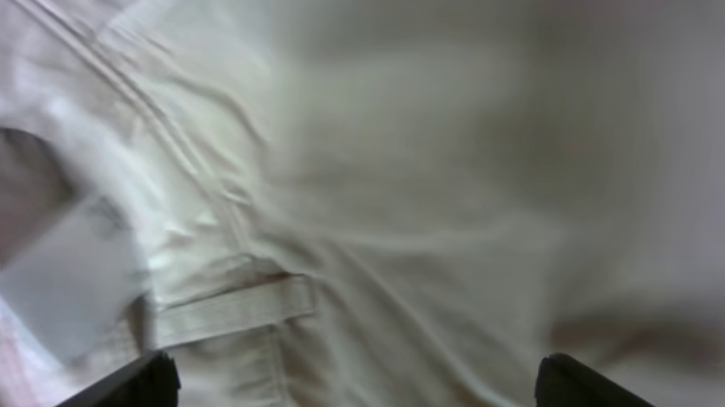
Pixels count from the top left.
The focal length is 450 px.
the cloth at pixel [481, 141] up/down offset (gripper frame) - up by 2.9 centimeters
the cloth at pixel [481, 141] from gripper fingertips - 9.4 centimeters
